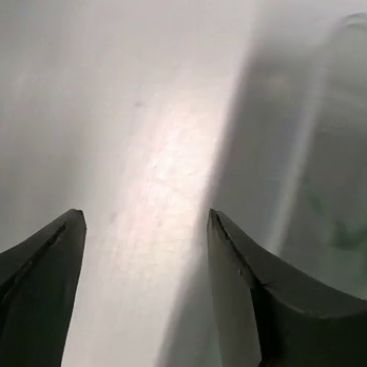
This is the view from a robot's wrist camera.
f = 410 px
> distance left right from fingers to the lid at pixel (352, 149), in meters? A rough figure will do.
Right 0.19 m.
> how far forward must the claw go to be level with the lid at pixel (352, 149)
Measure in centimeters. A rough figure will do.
19 cm.
